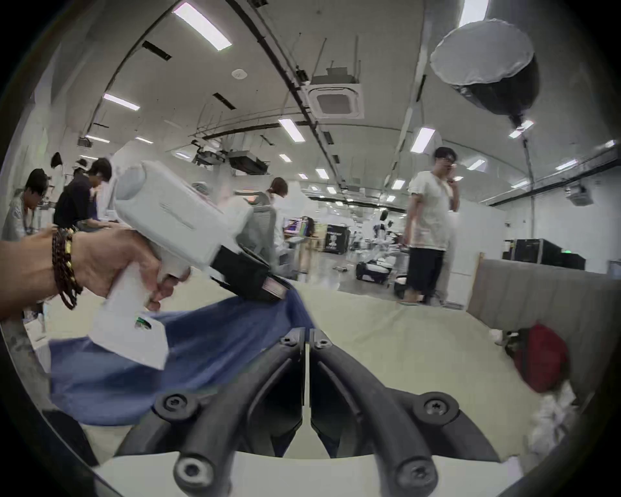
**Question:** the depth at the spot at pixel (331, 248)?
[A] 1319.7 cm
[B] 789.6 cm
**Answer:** B

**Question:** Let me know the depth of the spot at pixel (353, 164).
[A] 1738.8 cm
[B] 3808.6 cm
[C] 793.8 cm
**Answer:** C

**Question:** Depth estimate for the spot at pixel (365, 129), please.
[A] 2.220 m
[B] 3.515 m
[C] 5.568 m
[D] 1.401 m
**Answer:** C

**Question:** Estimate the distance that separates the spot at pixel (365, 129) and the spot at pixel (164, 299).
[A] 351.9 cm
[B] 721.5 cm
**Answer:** B

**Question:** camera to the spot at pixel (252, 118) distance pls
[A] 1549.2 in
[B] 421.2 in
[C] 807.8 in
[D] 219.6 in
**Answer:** D

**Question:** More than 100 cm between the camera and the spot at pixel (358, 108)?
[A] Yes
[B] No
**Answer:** A

